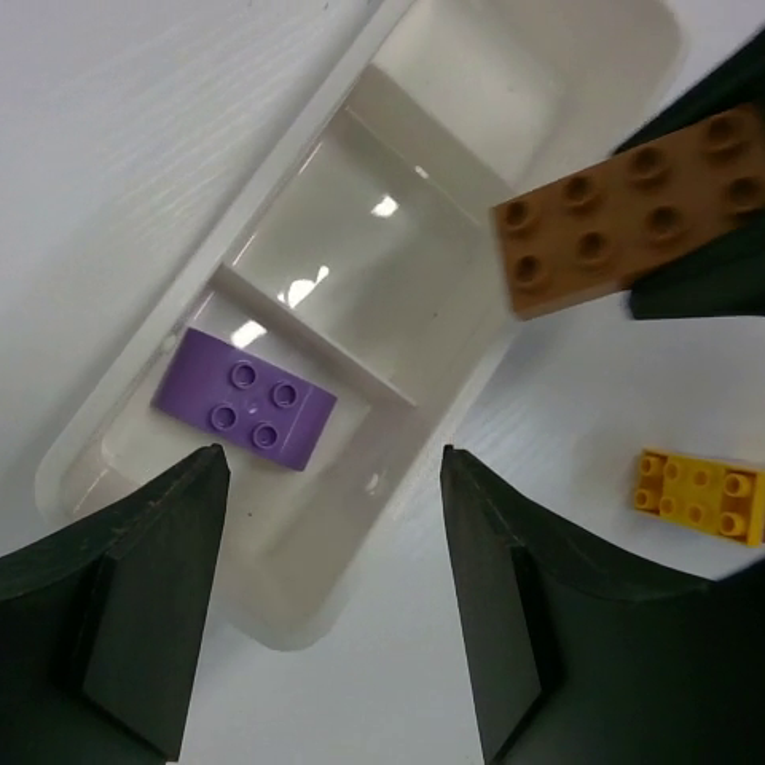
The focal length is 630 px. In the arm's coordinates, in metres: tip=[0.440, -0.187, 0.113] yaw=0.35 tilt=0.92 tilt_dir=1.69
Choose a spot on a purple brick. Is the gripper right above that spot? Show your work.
Purple brick: at (217, 389)
Where the gripper would land: (276, 438)
Gap right in the picture ~ -0.021 m
Gap up in the picture ~ 0.017 m
Picture right, in the arm's axes = (cos(yaw), sin(yaw)) = (cos(0.35), sin(0.35)) = (0.939, 0.343)
Picture up, in the arm's axes = (-sin(yaw), cos(yaw)) = (-0.343, 0.939)
Move = gap right * picture right + gap up * picture up = -0.021 * (0.939, 0.343) + 0.017 * (-0.343, 0.939) = (-0.026, 0.009) m
Target = tip + move = (0.440, -0.187) + (-0.026, 0.009) = (0.414, -0.178) m
Distance to move = sqrt((-0.026)**2 + 0.009**2) = 0.028 m
Lined up (within 0.02 m)? 0.028 >= 0.02, so no
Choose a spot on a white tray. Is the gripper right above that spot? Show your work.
White tray: at (345, 270)
Where the gripper would land: (276, 438)
Gap right in the picture ~ 0.030 m
Gap up in the picture ~ 0.066 m
Picture right, in the arm's axes = (cos(yaw), sin(yaw)) = (cos(0.35), sin(0.35)) = (0.939, 0.343)
Picture up, in the arm's axes = (-sin(yaw), cos(yaw)) = (-0.343, 0.939)
Move = gap right * picture right + gap up * picture up = 0.030 * (0.939, 0.343) + 0.066 * (-0.343, 0.939) = (0.006, 0.072) m
Target = tip + move = (0.440, -0.187) + (0.006, 0.072) = (0.446, -0.115) m
Distance to move = sqrt(0.006**2 + 0.072**2) = 0.072 m
Lined up (within 0.02 m)? 0.072 >= 0.02, so no
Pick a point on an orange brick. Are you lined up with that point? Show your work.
Orange brick: at (582, 235)
Where the gripper would land: (276, 438)
Gap right in the picture ~ 0.058 m
Gap up in the picture ~ 0.053 m
Picture right, in the arm's axes = (cos(yaw), sin(yaw)) = (cos(0.35), sin(0.35)) = (0.939, 0.343)
Picture up, in the arm's axes = (-sin(yaw), cos(yaw)) = (-0.343, 0.939)
Move = gap right * picture right + gap up * picture up = 0.058 * (0.939, 0.343) + 0.053 * (-0.343, 0.939) = (0.036, 0.070) m
Target = tip + move = (0.440, -0.187) + (0.036, 0.070) = (0.476, -0.117) m
Distance to move = sqrt(0.036**2 + 0.070**2) = 0.079 m
Lined up (within 0.02 m)? 0.079 >= 0.02, so no
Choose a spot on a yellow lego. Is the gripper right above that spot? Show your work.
Yellow lego: at (716, 498)
Where the gripper would land: (276, 438)
Gap right in the picture ~ 0.185 m
Gap up in the picture ~ -0.030 m
Picture right, in the arm's axes = (cos(yaw), sin(yaw)) = (cos(0.35), sin(0.35)) = (0.939, 0.343)
Picture up, in the arm's axes = (-sin(yaw), cos(yaw)) = (-0.343, 0.939)
Move = gap right * picture right + gap up * picture up = 0.185 * (0.939, 0.343) + (-0.030) * (-0.343, 0.939) = (0.184, 0.035) m
Target = tip + move = (0.440, -0.187) + (0.184, 0.035) = (0.624, -0.152) m
Distance to move = sqrt(0.184**2 + 0.035**2) = 0.187 m
Lined up (within 0.02 m)? 0.187 >= 0.02, so no
